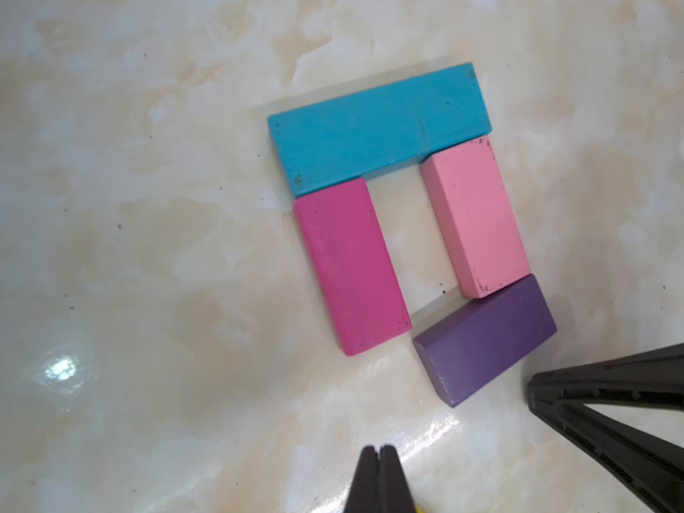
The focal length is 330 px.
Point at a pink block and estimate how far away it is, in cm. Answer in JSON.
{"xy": [462, 174], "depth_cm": 14.0}
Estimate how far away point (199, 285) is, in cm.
12.8
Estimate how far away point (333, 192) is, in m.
0.126
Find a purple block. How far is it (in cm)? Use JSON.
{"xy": [479, 341], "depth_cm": 14.3}
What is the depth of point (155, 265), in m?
0.124
